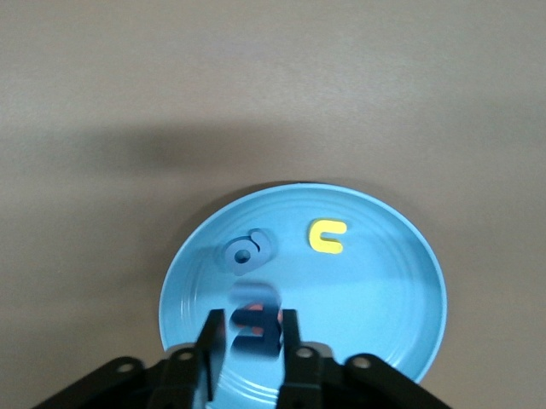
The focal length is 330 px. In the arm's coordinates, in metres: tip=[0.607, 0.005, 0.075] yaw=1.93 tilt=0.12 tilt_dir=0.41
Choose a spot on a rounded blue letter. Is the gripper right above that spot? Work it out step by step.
Rounded blue letter: at (246, 250)
Spot straight below the gripper: (257, 271)
Offset right in the picture: about -0.008 m
Offset up in the picture: about 0.014 m
Picture right, in the arm's axes = (cos(yaw), sin(yaw)) = (cos(1.93), sin(1.93)) = (-0.352, 0.936)
Picture up, in the arm's axes = (-sin(yaw), cos(yaw)) = (-0.936, -0.352)
Move = offset right * picture right + offset up * picture up = -0.008 * (-0.352, 0.936) + 0.014 * (-0.936, -0.352) = (-0.010, -0.012) m
New position = tip + move = (0.607, 0.005) + (-0.010, -0.012) = (0.597, -0.007) m
Length of the move = sqrt((-0.010)^2 + (-0.012)^2) = 0.016 m
Lined up (within 0.02 m)? 0.016 < 0.02, so yes
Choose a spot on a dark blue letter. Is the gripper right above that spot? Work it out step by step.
Dark blue letter: at (254, 330)
Spot straight below the gripper: (257, 271)
Offset right in the picture: about -0.003 m
Offset up in the picture: about -0.044 m
Picture right, in the arm's axes = (cos(yaw), sin(yaw)) = (cos(1.93), sin(1.93)) = (-0.352, 0.936)
Picture up, in the arm's axes = (-sin(yaw), cos(yaw)) = (-0.936, -0.352)
Move = offset right * picture right + offset up * picture up = -0.003 * (-0.352, 0.936) + (-0.044) * (-0.936, -0.352) = (0.042, 0.013) m
New position = tip + move = (0.607, 0.005) + (0.042, 0.013) = (0.649, 0.018) m
Length of the move = sqrt(0.042^2 + 0.013^2) = 0.044 m
Lined up (within 0.02 m)? 0.044 >= 0.02, so no
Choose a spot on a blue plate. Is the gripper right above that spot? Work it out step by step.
Blue plate: at (384, 282)
Spot straight below the gripper: (257, 271)
Offset right in the picture: about 0.091 m
Offset up in the picture: about -0.013 m
Picture right, in the arm's axes = (cos(yaw), sin(yaw)) = (cos(1.93), sin(1.93)) = (-0.352, 0.936)
Picture up, in the arm's axes = (-sin(yaw), cos(yaw)) = (-0.936, -0.352)
Move = offset right * picture right + offset up * picture up = 0.091 * (-0.352, 0.936) + (-0.013) * (-0.936, -0.352) = (-0.020, 0.090) m
New position = tip + move = (0.607, 0.005) + (-0.020, 0.090) = (0.587, 0.095) m
Length of the move = sqrt((-0.020)^2 + 0.090^2) = 0.092 m
Lined up (within 0.02 m)? 0.092 >= 0.02, so no
